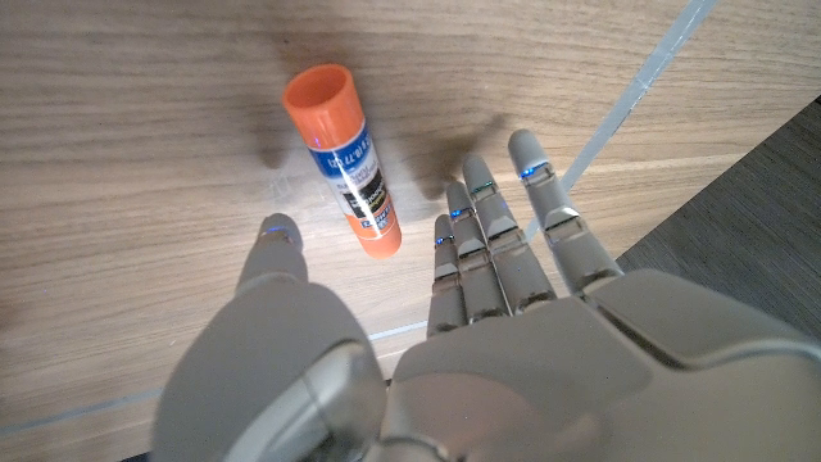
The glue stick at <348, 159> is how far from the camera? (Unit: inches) ~4.7in.
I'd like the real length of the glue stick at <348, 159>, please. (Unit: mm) ~95mm.
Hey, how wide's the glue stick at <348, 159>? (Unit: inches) ~1.0in.
